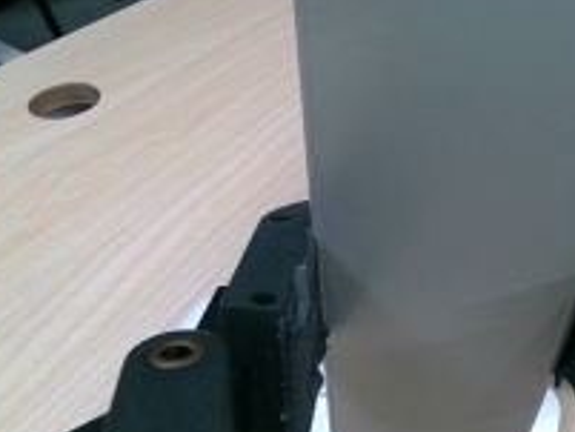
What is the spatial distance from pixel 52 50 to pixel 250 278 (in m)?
0.518

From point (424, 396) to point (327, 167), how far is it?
49 mm

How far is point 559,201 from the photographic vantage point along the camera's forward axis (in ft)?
0.239

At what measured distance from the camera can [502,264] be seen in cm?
8.2

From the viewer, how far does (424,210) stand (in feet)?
0.265

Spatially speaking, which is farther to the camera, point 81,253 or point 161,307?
point 81,253

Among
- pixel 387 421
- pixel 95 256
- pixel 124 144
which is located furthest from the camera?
pixel 124 144

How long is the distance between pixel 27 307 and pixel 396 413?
26.0 centimetres

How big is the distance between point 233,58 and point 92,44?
0.122 meters

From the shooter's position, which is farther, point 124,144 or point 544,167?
point 124,144

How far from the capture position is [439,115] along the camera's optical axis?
0.234 feet

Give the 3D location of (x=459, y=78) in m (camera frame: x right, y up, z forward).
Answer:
(0.019, 0.015, 0.067)

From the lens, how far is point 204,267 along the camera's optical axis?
341 mm

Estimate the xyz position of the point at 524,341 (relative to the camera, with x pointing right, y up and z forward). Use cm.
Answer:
(3.5, -1.9, 8.9)

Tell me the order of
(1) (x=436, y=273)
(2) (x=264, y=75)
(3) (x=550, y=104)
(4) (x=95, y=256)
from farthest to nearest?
(2) (x=264, y=75), (4) (x=95, y=256), (1) (x=436, y=273), (3) (x=550, y=104)

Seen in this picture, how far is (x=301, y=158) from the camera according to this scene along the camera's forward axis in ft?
1.330

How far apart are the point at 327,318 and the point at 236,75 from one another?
413 millimetres

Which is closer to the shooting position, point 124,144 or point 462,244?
point 462,244

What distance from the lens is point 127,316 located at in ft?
1.048

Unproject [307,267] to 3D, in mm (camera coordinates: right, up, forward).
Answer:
(3, -7, 89)

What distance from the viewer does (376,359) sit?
10.5 centimetres

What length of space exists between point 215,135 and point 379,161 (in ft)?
1.187

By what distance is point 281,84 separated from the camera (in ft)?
1.576
